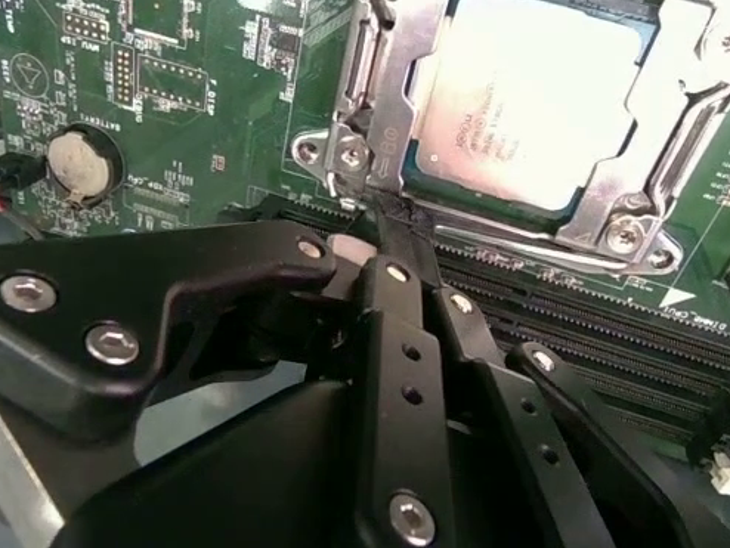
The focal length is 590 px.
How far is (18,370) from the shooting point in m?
0.06

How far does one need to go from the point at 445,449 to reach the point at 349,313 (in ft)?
0.13

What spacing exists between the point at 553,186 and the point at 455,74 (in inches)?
1.37

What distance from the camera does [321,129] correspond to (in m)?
0.15

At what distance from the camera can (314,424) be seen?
7.8cm

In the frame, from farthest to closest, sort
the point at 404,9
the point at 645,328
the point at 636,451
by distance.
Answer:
the point at 645,328 > the point at 404,9 > the point at 636,451

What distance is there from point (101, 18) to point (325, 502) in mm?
140

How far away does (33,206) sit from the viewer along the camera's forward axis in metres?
0.19

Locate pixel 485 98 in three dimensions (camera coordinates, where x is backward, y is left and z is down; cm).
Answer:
(-13.1, -2.7, -3.9)

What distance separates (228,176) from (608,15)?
103 mm

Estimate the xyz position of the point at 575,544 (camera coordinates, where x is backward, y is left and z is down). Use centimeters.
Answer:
(-7.0, -2.5, 3.2)

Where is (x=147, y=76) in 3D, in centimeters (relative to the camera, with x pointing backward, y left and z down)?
(-15.5, 5.9, -5.3)

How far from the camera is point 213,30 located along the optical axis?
144 mm

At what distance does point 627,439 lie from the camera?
10.5 centimetres

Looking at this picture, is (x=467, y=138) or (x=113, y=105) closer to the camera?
(x=467, y=138)

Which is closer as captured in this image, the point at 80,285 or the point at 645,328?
the point at 80,285

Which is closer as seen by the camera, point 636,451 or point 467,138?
point 636,451

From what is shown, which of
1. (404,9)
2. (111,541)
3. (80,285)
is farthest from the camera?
(404,9)

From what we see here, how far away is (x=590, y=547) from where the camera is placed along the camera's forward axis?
7.1 centimetres

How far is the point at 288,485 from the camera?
0.223 ft

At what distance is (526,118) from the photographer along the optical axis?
0.13 meters

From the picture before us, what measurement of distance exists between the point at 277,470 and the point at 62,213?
0.15 meters

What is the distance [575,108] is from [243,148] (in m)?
0.09
